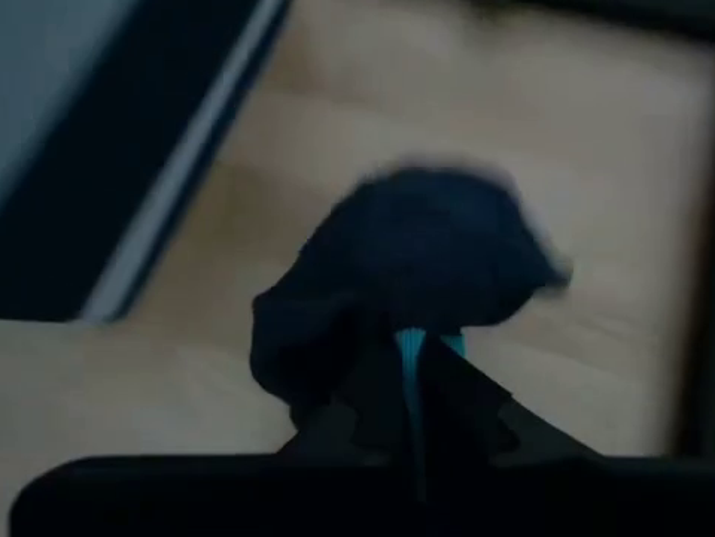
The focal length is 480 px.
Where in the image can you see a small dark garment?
[399,276]

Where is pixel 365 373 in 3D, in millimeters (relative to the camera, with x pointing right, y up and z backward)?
(1, -18, -83)

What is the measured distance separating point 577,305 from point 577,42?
12.9 centimetres

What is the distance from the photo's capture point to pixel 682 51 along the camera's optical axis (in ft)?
0.76

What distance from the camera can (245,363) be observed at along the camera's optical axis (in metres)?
0.20

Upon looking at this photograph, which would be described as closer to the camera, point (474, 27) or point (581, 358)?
point (581, 358)

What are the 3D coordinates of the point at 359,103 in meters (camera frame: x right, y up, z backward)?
(0.001, 0.078, -0.230)

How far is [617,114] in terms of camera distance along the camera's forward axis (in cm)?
22.1

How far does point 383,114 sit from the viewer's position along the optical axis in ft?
0.75

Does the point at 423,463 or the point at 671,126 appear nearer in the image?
the point at 423,463

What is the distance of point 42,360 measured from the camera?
0.20 metres

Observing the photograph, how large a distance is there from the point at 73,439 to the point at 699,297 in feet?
0.86

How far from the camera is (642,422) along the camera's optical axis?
0.613ft

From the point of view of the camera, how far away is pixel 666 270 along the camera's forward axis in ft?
0.66

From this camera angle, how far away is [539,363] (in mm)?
195

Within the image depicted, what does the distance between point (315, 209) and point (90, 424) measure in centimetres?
12.9

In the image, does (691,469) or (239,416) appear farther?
(239,416)
